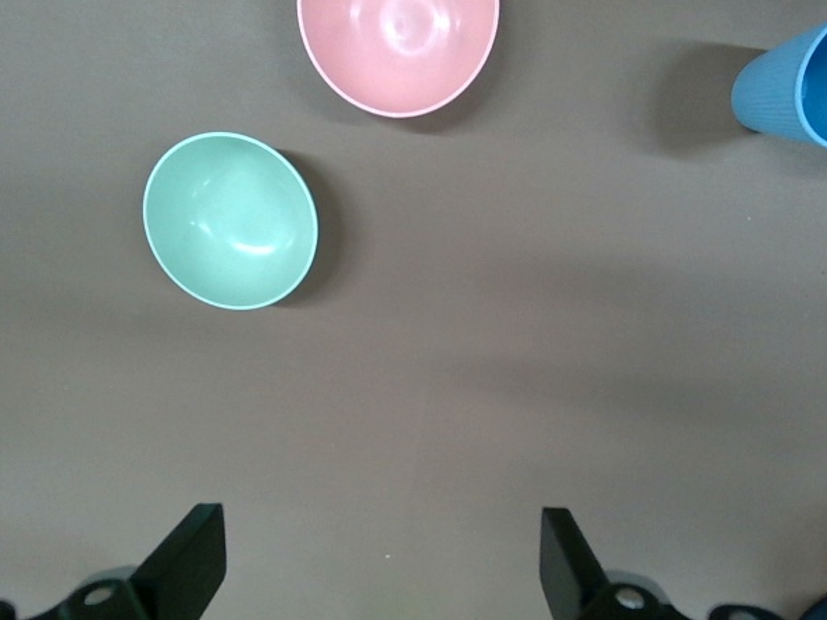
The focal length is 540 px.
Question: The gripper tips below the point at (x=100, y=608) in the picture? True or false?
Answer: False.

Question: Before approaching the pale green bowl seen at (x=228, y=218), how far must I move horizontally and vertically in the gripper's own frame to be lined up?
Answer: The alignment correction needed for the pale green bowl seen at (x=228, y=218) in the gripper's own frame is 15.0 cm left and 11.3 cm up.

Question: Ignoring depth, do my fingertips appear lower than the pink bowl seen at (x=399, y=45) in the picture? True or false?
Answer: True.

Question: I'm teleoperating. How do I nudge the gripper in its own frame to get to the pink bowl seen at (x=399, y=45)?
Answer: The hand-frame displacement from the fingertips to the pink bowl seen at (x=399, y=45) is 0.5 cm left, 24.0 cm up and 27.0 cm forward.

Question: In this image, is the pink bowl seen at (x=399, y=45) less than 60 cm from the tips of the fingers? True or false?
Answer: True.

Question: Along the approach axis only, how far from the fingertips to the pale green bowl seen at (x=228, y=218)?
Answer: The pale green bowl seen at (x=228, y=218) is 30.5 cm ahead.

